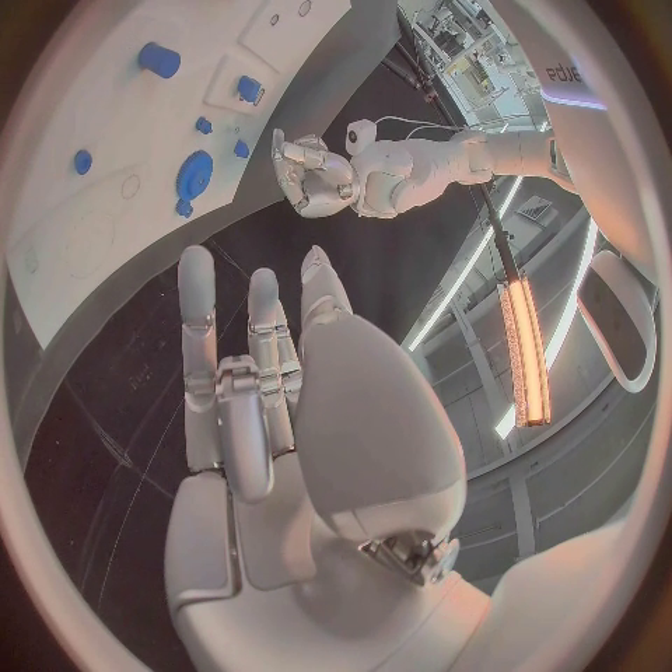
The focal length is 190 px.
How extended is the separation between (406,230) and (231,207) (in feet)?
3.353

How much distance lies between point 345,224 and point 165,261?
0.939 metres

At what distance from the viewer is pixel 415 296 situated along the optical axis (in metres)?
1.209

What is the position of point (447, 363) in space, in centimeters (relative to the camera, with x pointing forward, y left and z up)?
(268.8, -189.8, -36.0)

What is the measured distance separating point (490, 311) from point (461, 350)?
2.320ft

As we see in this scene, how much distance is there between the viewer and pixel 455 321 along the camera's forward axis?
2.638 metres

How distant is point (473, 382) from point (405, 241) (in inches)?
90.93

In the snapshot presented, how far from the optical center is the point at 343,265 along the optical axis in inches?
42.78

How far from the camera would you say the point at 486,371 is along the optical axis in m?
1.764

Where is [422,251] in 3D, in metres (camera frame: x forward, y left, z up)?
(1.108, -0.607, 0.443)

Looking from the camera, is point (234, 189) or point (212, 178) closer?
point (212, 178)

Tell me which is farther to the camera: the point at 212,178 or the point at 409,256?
the point at 409,256

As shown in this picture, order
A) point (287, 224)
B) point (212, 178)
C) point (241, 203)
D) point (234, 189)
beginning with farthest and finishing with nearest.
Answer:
point (287, 224), point (241, 203), point (234, 189), point (212, 178)

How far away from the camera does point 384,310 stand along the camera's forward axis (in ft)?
3.985

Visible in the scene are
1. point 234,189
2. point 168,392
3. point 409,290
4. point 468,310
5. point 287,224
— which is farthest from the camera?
point 468,310

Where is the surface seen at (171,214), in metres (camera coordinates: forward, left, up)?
(0.194, 0.229, 0.140)

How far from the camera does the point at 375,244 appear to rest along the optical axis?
1.063 metres

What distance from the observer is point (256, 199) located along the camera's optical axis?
479 millimetres

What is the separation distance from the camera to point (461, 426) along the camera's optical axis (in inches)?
86.34

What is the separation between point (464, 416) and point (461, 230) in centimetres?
215.9

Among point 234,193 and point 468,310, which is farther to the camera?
point 468,310

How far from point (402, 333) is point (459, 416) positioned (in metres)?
1.947

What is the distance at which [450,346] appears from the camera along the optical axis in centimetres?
273.7
